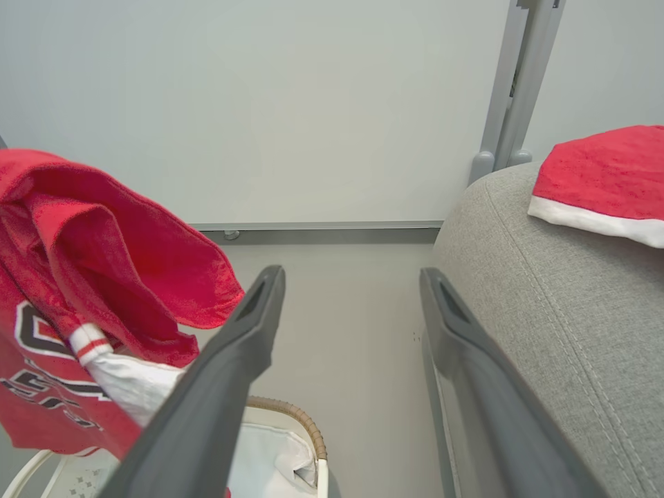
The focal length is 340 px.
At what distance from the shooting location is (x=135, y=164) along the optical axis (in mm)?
696

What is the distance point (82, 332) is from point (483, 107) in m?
0.639

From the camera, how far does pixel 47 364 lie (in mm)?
178

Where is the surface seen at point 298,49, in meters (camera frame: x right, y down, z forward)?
(-0.054, -0.324, 0.547)

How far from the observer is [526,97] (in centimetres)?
56.9

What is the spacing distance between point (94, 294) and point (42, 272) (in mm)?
27

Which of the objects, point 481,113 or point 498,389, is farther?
point 481,113

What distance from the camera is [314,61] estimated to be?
1.827 ft

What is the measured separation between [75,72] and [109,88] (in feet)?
0.196

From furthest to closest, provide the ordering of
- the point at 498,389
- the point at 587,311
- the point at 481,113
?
the point at 481,113 → the point at 587,311 → the point at 498,389

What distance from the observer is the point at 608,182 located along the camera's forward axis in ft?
0.816

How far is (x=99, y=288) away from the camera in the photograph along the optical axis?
19.5 centimetres

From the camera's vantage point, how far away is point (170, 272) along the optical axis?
0.726 ft

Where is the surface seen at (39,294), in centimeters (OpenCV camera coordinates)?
(-15.0, 2.3, 17.2)

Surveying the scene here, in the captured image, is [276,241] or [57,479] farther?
[276,241]

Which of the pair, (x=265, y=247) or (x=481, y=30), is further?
(x=265, y=247)

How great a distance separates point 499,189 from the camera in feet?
1.172

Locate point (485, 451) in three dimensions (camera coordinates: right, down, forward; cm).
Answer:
(2.8, 3.7, 6.0)

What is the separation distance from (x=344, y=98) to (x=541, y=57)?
12.91 inches

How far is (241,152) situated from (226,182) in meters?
0.079

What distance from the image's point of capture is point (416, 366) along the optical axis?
0.558 meters

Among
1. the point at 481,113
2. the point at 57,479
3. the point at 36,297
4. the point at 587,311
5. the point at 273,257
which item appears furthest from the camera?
the point at 273,257

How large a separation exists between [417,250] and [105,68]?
69.8 centimetres
